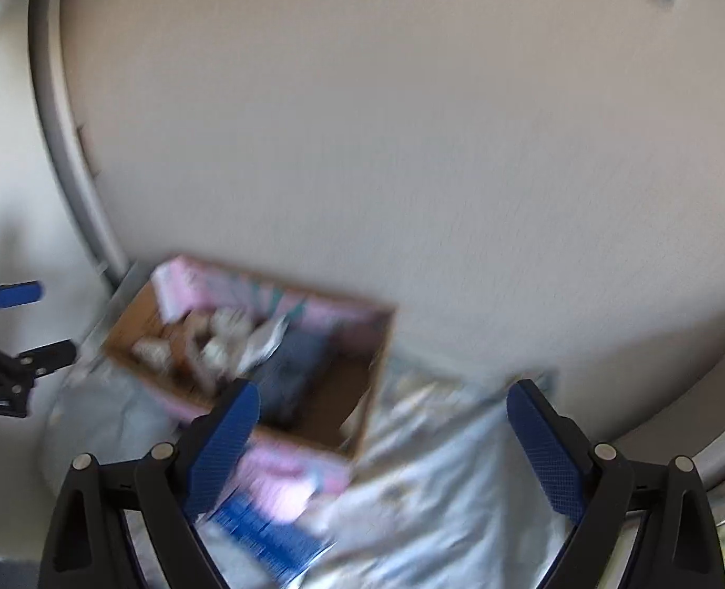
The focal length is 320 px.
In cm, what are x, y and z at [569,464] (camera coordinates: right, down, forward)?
(5.1, 4.3, 6.0)

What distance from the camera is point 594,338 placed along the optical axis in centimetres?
29.3

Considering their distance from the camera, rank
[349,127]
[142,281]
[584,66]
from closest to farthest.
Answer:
[584,66], [349,127], [142,281]

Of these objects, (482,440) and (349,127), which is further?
(482,440)

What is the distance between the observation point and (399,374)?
0.372 metres

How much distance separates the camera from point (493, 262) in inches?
11.18

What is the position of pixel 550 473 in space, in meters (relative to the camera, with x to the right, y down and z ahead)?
(0.051, 0.050, 0.069)

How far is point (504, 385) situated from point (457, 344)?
0.269ft

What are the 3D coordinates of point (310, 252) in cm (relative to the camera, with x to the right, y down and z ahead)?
(-5.6, -4.5, 34.9)

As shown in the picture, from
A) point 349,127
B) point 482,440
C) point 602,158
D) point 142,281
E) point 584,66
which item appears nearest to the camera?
point 584,66

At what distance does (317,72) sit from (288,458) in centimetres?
32.0

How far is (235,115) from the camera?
0.260 m

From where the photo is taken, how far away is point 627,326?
0.265m

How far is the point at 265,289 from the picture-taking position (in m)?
0.362

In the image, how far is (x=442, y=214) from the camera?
10.58 inches

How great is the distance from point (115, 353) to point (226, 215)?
210 millimetres

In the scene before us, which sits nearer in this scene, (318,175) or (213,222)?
(318,175)

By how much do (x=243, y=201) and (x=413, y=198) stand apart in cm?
18.7

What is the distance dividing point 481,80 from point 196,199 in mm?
333

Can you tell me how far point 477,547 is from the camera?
226 millimetres

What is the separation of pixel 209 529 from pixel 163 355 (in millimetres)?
206

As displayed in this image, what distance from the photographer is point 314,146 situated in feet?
0.862

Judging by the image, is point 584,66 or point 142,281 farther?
point 142,281
